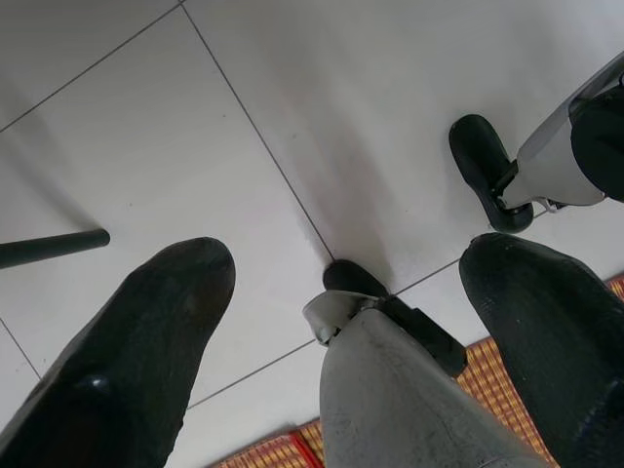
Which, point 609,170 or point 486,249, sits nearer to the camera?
point 486,249

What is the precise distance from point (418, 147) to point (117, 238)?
485 mm

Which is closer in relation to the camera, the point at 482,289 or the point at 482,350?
the point at 482,289

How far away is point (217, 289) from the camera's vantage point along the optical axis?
0.09 m

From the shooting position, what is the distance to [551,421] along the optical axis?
70mm

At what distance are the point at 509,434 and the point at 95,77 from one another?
0.69 m

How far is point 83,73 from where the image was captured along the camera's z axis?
1.991 ft

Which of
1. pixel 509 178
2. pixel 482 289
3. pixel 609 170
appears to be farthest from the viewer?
pixel 509 178

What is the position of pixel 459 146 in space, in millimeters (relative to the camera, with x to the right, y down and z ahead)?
(223, -132, 620)

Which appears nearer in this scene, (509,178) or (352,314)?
(352,314)

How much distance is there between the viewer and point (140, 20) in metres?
0.59

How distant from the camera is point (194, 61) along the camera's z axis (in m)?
0.59

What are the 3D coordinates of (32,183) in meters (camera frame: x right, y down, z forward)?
(-0.444, -0.074, 0.616)

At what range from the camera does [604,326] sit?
0.06 meters

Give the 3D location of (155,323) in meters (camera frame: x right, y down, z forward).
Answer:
(-0.026, 0.015, 0.065)

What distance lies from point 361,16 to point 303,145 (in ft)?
0.68

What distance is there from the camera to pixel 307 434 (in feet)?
2.19

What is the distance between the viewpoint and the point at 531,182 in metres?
0.48

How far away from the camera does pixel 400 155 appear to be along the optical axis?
23.69 inches

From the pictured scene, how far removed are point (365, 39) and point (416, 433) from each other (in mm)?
578

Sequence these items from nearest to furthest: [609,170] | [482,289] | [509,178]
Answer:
[482,289]
[609,170]
[509,178]

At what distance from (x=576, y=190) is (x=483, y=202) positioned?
0.825ft

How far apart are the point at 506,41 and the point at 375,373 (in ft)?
1.94
